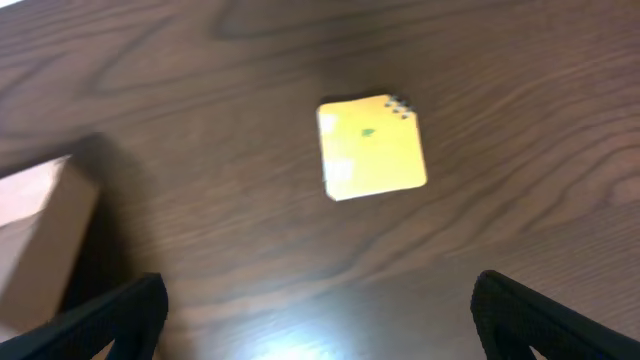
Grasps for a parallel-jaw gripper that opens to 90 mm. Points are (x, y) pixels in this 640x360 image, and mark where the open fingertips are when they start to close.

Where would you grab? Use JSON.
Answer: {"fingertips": [[317, 155], [421, 139]]}

